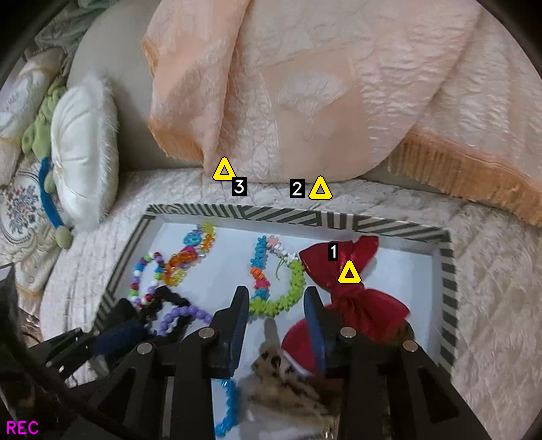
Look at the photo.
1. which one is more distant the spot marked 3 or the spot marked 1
The spot marked 3
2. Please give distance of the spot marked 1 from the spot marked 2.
11.7 cm
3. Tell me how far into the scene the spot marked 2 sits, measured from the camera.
22.6 cm
